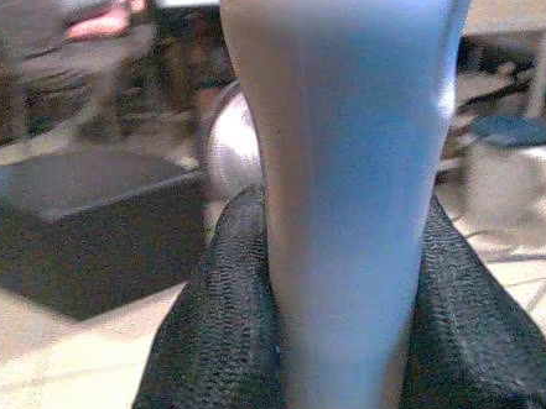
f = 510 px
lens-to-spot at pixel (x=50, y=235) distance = 99.9 centimetres
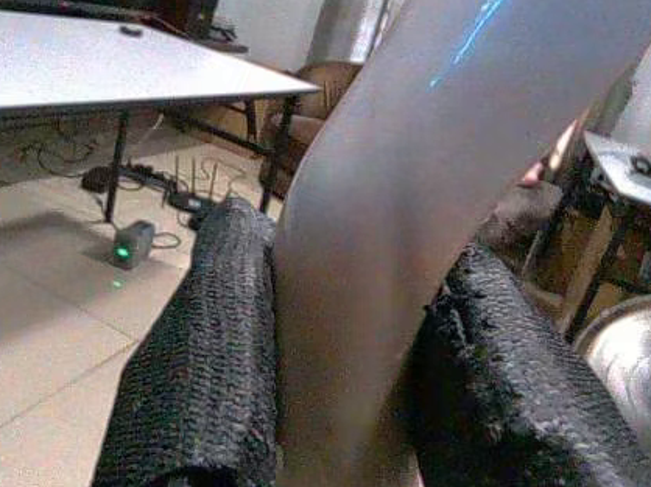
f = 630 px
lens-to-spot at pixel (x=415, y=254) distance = 7.0 centimetres
